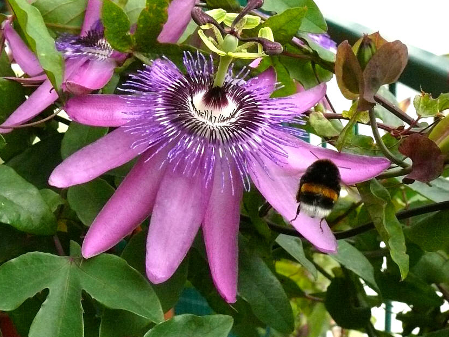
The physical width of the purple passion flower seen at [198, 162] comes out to 10.6 cm.
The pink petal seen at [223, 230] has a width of 1.1 cm.
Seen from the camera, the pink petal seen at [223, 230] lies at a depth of 25.8 cm.
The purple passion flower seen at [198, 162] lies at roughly 26.6 cm from the camera.
